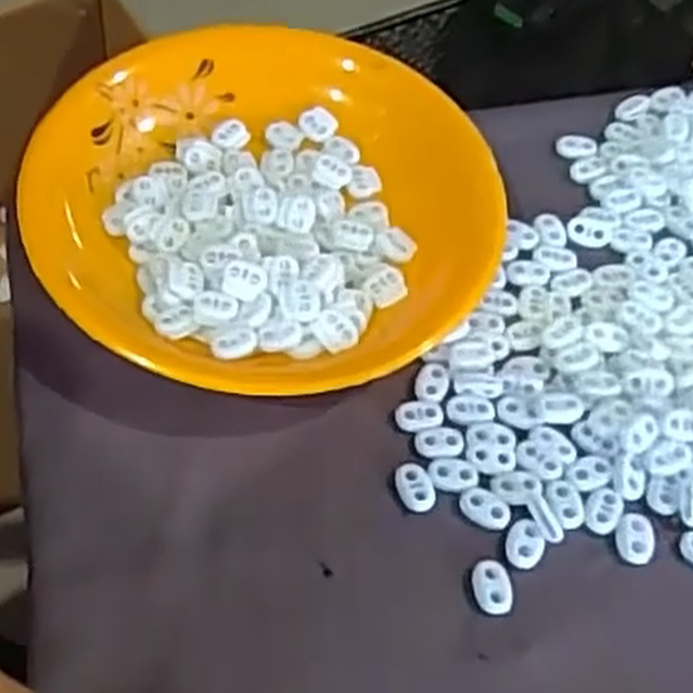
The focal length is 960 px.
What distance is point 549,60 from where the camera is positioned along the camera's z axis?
2.994 feet

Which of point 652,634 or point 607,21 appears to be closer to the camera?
point 652,634

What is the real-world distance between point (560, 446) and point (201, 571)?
0.177m

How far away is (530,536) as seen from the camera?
44.9cm

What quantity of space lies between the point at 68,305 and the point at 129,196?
0.296 ft

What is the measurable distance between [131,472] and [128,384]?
5.7 cm

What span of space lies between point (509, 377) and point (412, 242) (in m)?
0.086

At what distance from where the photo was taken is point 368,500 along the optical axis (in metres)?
0.453

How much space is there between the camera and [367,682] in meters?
0.406

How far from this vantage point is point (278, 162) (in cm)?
54.7

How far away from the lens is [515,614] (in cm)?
43.2

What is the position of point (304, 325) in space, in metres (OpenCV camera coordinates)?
(-0.022, -0.010, 0.465)

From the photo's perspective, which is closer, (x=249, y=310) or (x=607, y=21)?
(x=249, y=310)

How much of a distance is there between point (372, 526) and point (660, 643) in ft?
0.414

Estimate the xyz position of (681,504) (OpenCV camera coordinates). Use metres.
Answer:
(0.146, 0.070, 0.469)

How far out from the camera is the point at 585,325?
51.1 cm

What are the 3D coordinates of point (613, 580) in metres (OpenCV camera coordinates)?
(0.112, 0.101, 0.451)

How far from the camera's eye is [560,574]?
0.446 metres

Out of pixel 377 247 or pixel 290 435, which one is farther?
pixel 377 247

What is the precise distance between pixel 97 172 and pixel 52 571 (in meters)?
0.223

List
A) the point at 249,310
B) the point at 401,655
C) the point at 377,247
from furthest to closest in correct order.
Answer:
1. the point at 377,247
2. the point at 249,310
3. the point at 401,655

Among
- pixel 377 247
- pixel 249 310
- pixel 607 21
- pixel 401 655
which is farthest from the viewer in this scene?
pixel 607 21

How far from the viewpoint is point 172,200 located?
0.511 metres
